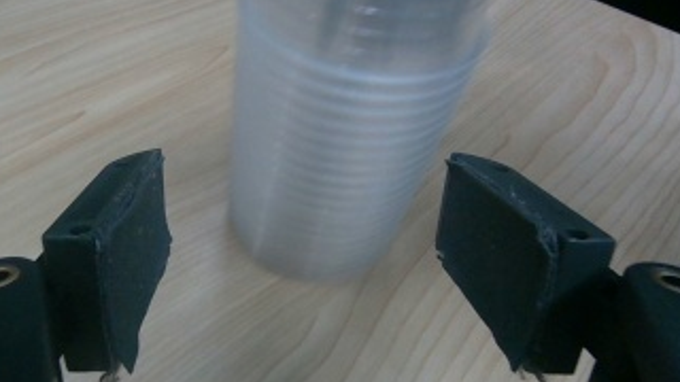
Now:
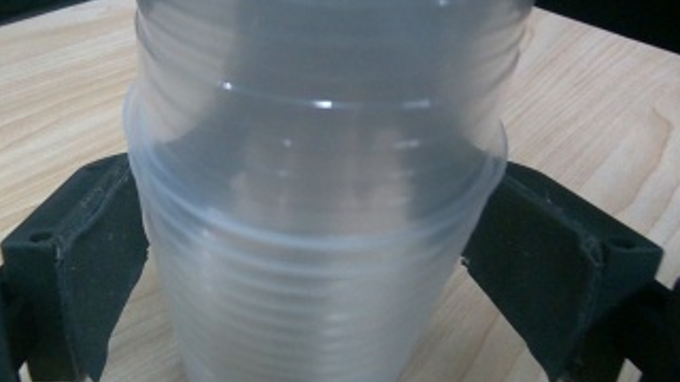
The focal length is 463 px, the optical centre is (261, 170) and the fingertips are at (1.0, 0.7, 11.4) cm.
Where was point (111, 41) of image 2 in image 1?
out of view
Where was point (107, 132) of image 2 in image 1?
[135, 54]
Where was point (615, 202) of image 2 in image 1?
[556, 123]
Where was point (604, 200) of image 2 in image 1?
[548, 120]
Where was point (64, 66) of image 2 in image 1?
out of view
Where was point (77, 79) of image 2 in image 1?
[98, 9]
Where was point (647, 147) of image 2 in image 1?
[586, 83]
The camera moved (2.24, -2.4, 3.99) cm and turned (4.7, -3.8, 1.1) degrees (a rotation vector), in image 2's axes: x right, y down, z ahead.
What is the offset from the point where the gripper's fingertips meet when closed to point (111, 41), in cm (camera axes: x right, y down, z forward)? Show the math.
Same point in image 1: out of view, so can't triangulate
Estimated depth ≈ 31.8 cm
Right of the camera = (x − centre x) × depth / focal length = (111 − 261) × 31.8 / 463 = -10.3 cm
Down from the camera = (y − centre y) × depth / focal length = (41 − 170) × 31.8 / 463 = -8.9 cm
From the fingertips = (right, down, depth) − fingertips = (-10.3, -8.9, 31.8) − (1.0, 0.7, 11.4) = (-11.3, -9.6, 20.4) cm
Would closing now pinch that exact spot? no
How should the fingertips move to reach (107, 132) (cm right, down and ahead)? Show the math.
Same point in image 1: (135, 54)
Lens distortion: small
Without the rotation = (135, 54) rotated by (-4.7, 3.8, -1.1) degrees = (167, 97)
Parallax in x = 167 − 107 = 60 px
Pixels from centre = 167 − 261 = -94 px
Depth = (focal length × move right − pixels from centre × move ahead) / parallax = (463 × 2.24 − (-94) × 3.99) / 60 = (1037.12 − (-375.06)) / 60 = 1412.18 / 60 = 23.5 cm
Right of the camera = (x − centre x) × depth / focal length = (107 − 261) × 23.5 / 463 = -7.8 cm
Down from the camera = (y − centre y) × depth / focal length = (132 − 170) × 23.5 / 463 = -1.9 cm
From the fingertips = (right, down, depth) − fingertips = (-7.8, -1.9, 23.5) − (1.0, 0.7, 11.4) = (-8.8, -2.6, 12.1) cm
Would closing now pinch that exact spot? no
